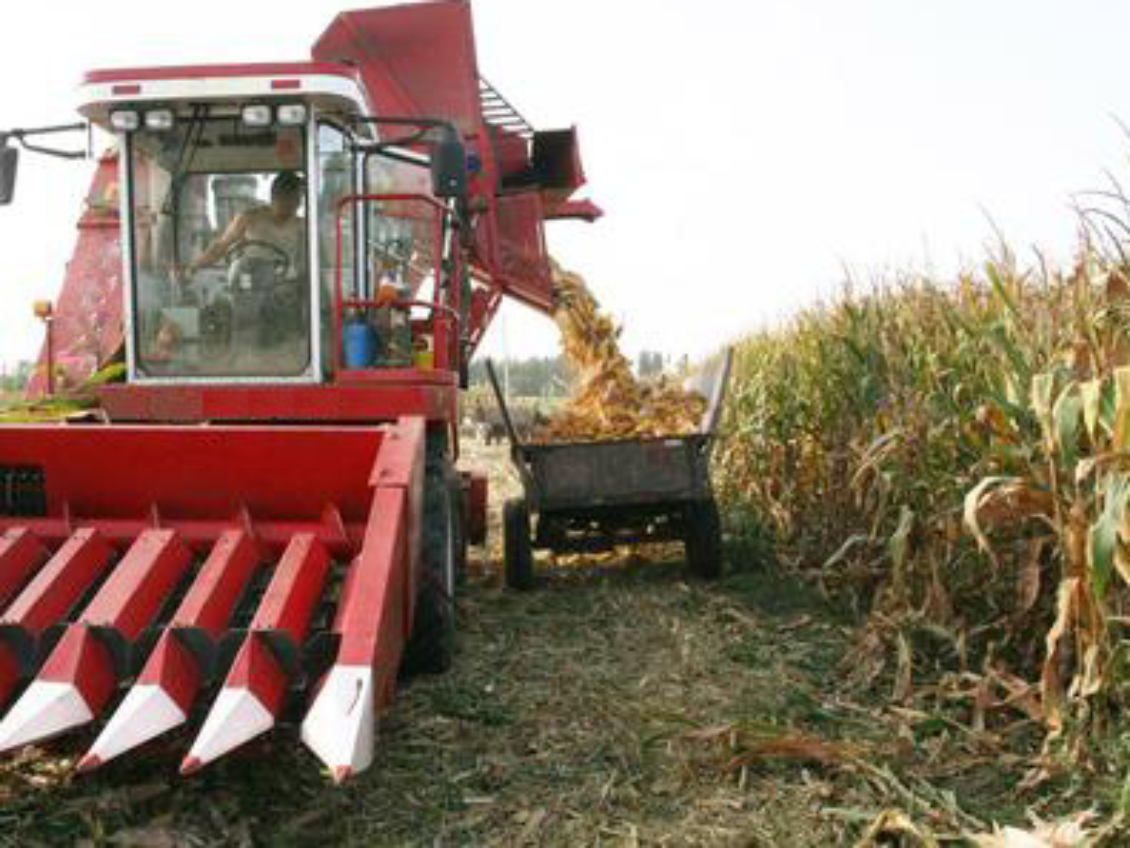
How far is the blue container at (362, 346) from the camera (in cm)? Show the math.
Endpoints: (359, 317), (359, 369)
Real span ≈ 21.0 cm
Span in the image = 369 − 317 = 52 px
Focal length ≈ 1250 px
Distance from the camera = focal length × real span ÷ span in the image = 1250 × 21.0 ÷ 52 = 504.8 cm
